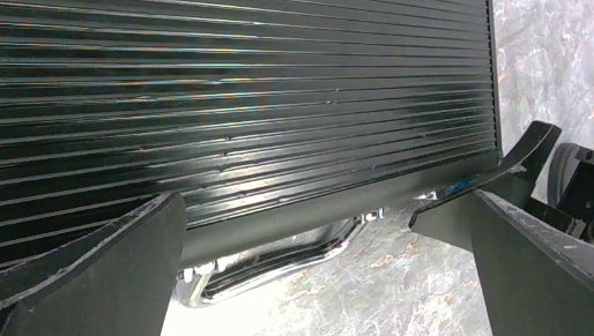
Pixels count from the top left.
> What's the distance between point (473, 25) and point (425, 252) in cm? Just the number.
16.6
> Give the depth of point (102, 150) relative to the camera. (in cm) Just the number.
14.3
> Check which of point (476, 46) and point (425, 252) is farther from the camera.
point (425, 252)
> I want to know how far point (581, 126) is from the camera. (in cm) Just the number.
58.4
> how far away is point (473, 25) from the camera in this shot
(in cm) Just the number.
27.8
